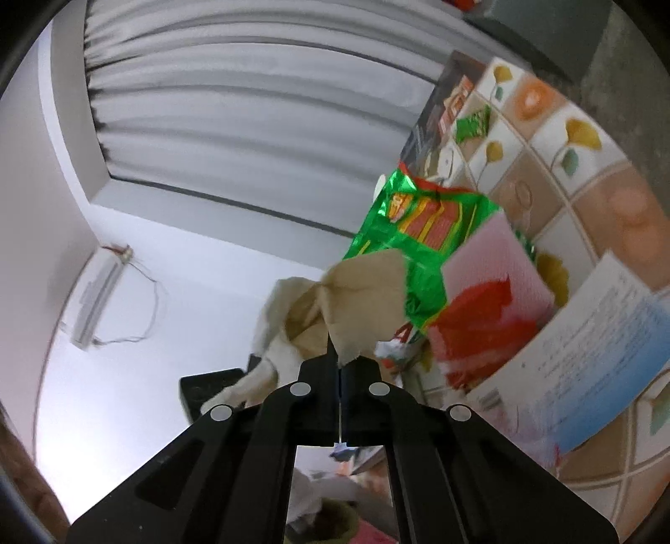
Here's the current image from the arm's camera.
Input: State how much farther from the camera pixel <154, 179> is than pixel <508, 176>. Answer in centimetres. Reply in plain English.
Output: Pixel <154, 179> is 107.4 cm farther back.
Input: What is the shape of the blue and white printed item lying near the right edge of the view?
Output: It is flat and roughly rectangular.
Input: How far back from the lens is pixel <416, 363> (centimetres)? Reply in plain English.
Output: It's about 32.1 cm away.
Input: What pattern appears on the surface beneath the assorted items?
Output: It bears a tile-like pattern of white and brown squares, some decorated with yellow flowers and green leaves.
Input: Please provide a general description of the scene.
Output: A black gripper extends over a cluttered surface holding a shiny green packet, a beige cloth, a pink and red item, and a blue and white printed item. Behind the surface are a grey pleated curtain and a white wall with a light fixture and a dangling cable. The view is tilted sideways and curved by the wide-angle lens.
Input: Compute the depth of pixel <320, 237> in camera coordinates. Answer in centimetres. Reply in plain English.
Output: 157.8 cm.
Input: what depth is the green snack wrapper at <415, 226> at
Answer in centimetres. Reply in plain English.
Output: The camera is 27.6 cm from the green snack wrapper at <415, 226>.
